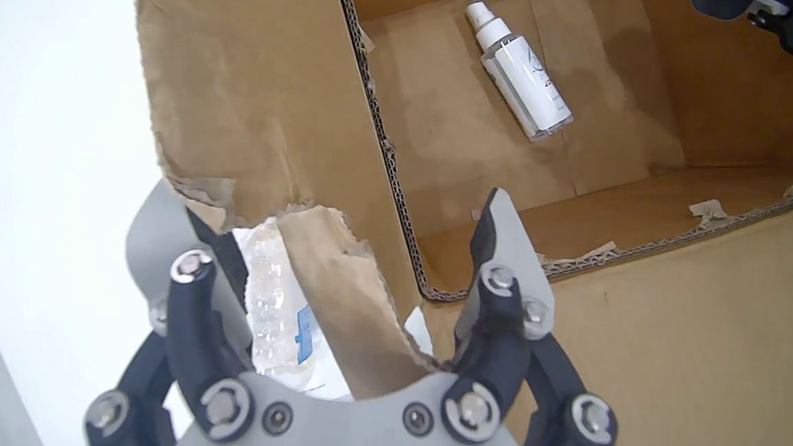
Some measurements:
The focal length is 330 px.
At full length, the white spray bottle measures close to 15.2 centimeters.
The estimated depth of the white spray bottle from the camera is 30.8 centimeters.
